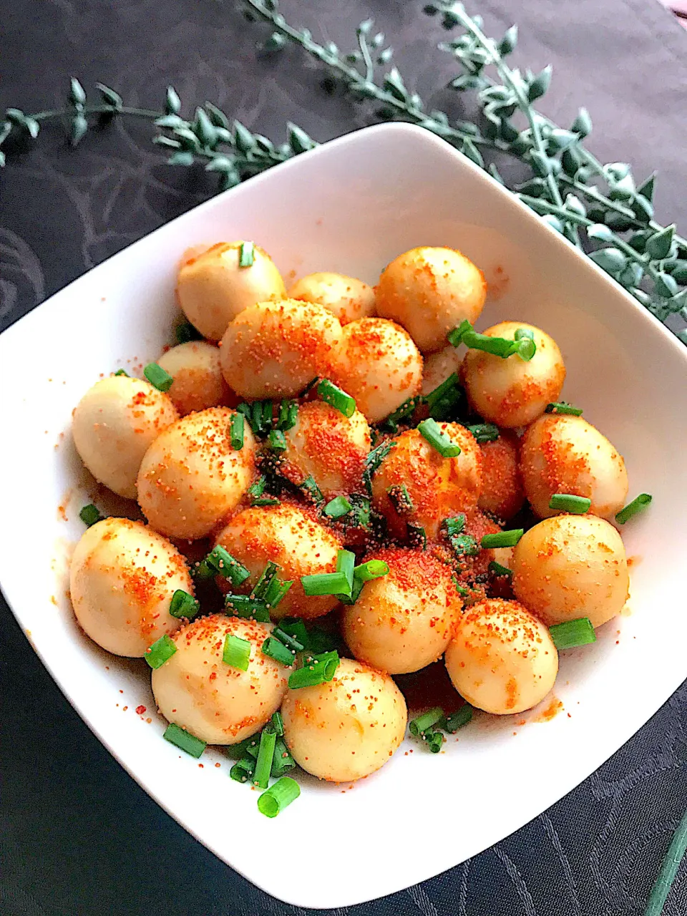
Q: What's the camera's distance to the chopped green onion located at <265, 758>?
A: 31.3 centimeters
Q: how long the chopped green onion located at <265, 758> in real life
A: 1.5 centimeters
